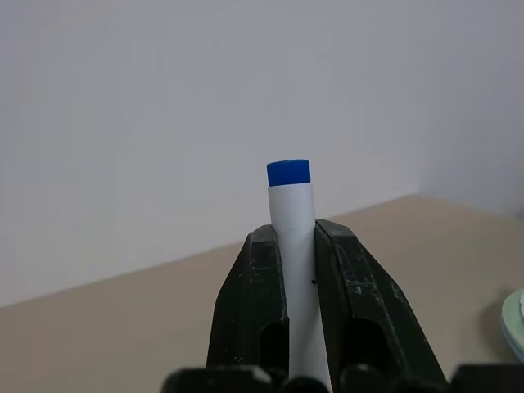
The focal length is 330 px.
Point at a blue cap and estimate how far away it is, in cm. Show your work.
Position in the image: (291, 171)
Endpoints: (268, 174), (309, 170)
Span in the image = √((309 - 268)² + (174 - 170)²) = 41 px
Real span ≈ 1.2 cm
Distance = focal length · real span / span in the image = 330 · 1.2 / 41 = 9.7 cm
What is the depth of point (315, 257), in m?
0.09
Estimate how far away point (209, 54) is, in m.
0.49
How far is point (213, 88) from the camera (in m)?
0.51
